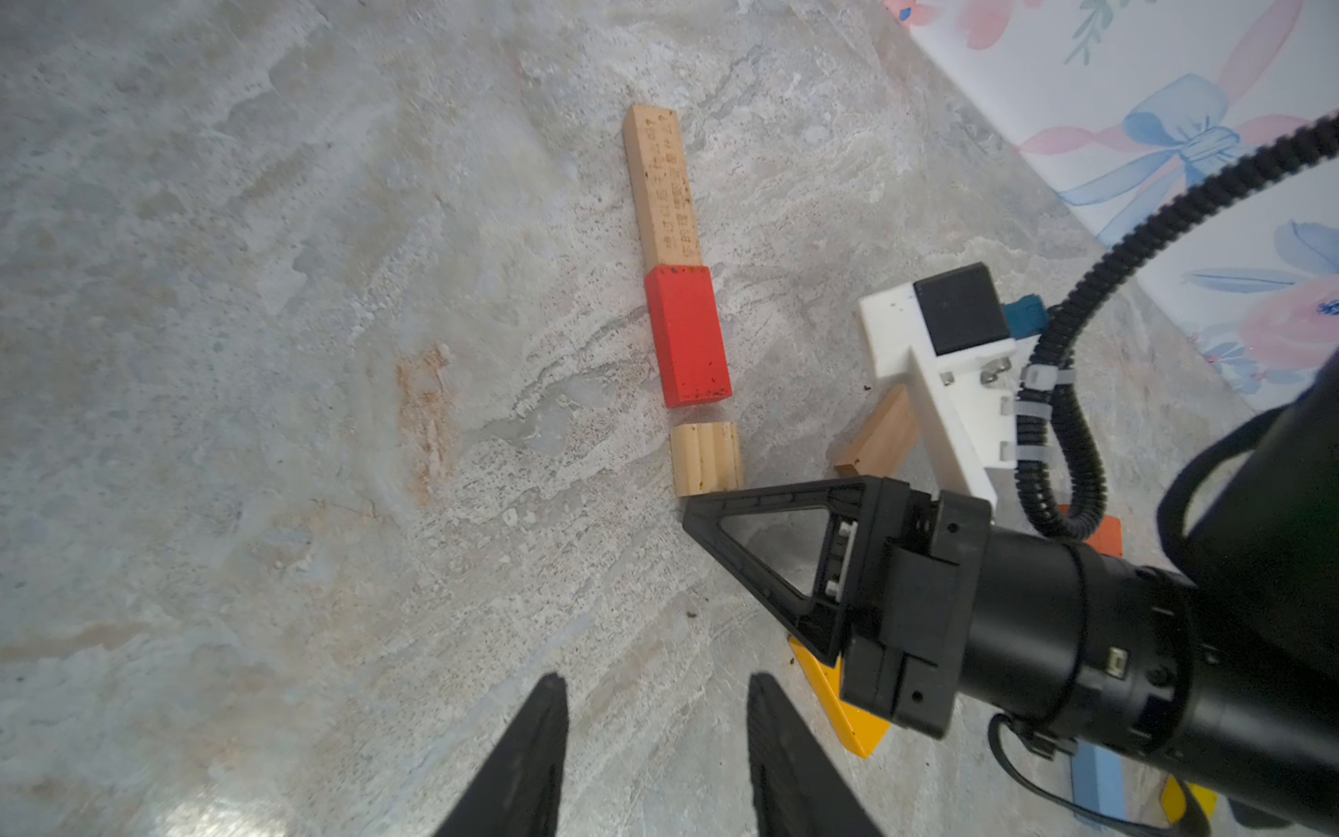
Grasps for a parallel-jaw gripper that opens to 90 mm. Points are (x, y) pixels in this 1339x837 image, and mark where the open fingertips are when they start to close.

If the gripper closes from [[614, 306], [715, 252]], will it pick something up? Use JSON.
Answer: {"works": true}

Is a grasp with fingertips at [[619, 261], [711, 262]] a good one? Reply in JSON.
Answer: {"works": true}

